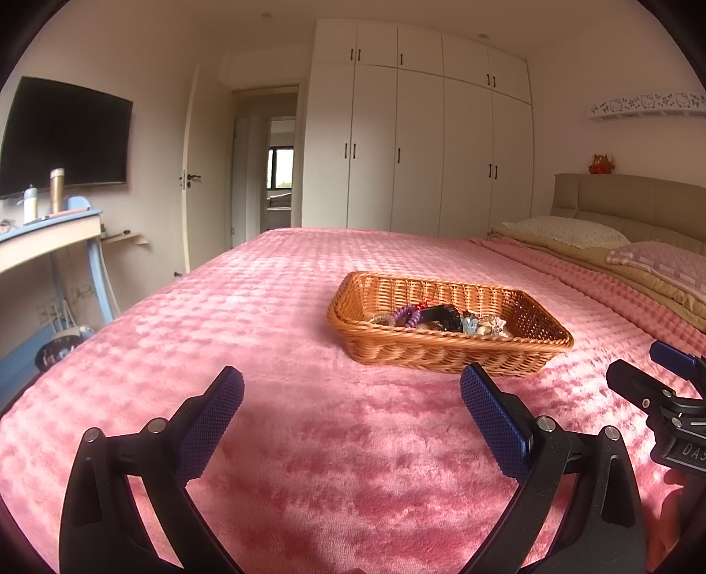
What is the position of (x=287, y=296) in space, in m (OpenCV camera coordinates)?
(-0.113, 0.006, 0.463)

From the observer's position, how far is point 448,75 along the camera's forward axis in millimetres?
1677

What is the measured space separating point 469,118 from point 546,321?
2.279 metres

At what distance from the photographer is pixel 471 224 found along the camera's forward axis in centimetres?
213.0

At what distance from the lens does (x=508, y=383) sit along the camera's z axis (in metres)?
0.261

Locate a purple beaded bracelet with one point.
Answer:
[407,315]

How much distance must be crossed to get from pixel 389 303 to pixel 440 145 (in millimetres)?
2033

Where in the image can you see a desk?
[48, 234]

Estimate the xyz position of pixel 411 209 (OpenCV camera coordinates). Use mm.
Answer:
(467, -662, 2082)

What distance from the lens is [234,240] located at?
3657 mm

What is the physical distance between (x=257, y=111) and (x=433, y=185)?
9.052 ft

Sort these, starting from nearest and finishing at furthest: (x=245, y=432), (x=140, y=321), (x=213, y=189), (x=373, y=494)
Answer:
(x=373, y=494) < (x=245, y=432) < (x=140, y=321) < (x=213, y=189)

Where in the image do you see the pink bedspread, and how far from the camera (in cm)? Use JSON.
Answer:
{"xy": [309, 441], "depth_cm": 18.3}

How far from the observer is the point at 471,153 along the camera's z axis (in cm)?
192.5

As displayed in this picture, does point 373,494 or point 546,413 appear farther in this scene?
point 546,413

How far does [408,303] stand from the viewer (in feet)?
1.348

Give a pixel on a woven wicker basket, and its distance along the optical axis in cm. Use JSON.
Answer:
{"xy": [445, 353], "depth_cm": 26.5}

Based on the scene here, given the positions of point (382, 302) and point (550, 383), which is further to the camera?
point (382, 302)

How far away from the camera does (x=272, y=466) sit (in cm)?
15.6

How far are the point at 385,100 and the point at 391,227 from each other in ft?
3.500

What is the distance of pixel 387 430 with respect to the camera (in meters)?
0.202
